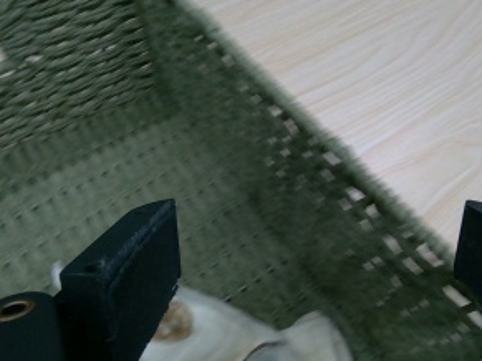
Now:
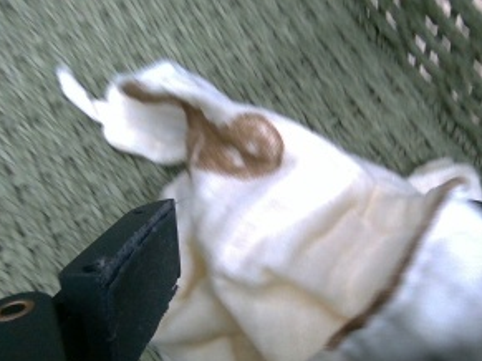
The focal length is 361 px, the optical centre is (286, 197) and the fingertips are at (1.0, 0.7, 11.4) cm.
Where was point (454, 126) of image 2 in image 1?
[322, 287]
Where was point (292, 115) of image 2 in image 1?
[211, 287]
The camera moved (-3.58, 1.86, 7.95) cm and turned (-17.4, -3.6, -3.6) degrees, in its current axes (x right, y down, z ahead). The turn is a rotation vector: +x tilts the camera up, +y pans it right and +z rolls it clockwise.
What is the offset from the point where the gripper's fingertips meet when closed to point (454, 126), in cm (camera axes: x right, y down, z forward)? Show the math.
In image 1: (322, 287)
Lens distortion: small
Without the rotation = (322, 287) rotated by (17.4, 3.6, 3.6) degrees = (342, 179)
Shift in x = 342 - 454 = -112 px
Pixels from centre = 342 - 286 = 56 px
Depth = (focal length · move right - pixels from centre · move ahead) / shift = (361 · (-3.58) - 56 · 7.95) / (-112) = (-1292.38 - 445.2) / (-112) = -1737.58 / (-112) = 15.5 cm
Right of the camera = (x - centre x) · depth / focal length = (454 - 286) · 15.5 / 361 = 7.2 cm
Down from the camera = (y - centre y) · depth / focal length = (126 - 197) · 15.5 / 361 = -3.0 cm
Offset = (right, down, depth) - fingertips = (7.2, -3.0, 15.5) - (1.0, 0.7, 11.4) = (6.2, -3.7, 4.1) cm
Between the fingers? no
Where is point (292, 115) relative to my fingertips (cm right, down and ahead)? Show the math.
In image 1: (211, 287)
Lens distortion: small
Without the rotation = (211, 287) rotated by (17.4, 3.6, 3.6) degrees = (234, 171)
Shift in x = 234 - 292 = -58 px
Pixels from centre = 234 - 286 = -52 px
Depth = (focal length · move right - pixels from centre · move ahead) / shift = (361 · (-3.58) - (-52) · 7.95) / (-58) = (-1292.38 - (-413.4)) / (-58) = -878.98 / (-58) = 15.2 cm
Right of the camera = (x - centre x) · depth / focal length = (292 - 286) · 15.2 / 361 = 0.3 cm
Down from the camera = (y - centre y) · depth / focal length = (115 - 197) · 15.2 / 361 = -3.5 cm
Offset = (right, down, depth) - fingertips = (0.3, -3.5, 15.2) - (1.0, 0.7, 11.4) = (-0.7, -4.2, 3.8) cm
Between the fingers? no
